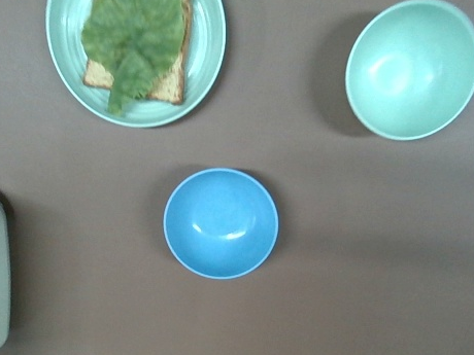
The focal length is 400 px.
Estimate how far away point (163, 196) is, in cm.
52.0
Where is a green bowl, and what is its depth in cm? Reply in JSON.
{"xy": [414, 63], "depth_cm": 44.4}
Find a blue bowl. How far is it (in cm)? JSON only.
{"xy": [219, 213], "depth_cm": 50.9}
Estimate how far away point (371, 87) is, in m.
0.455
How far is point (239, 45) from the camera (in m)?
0.458
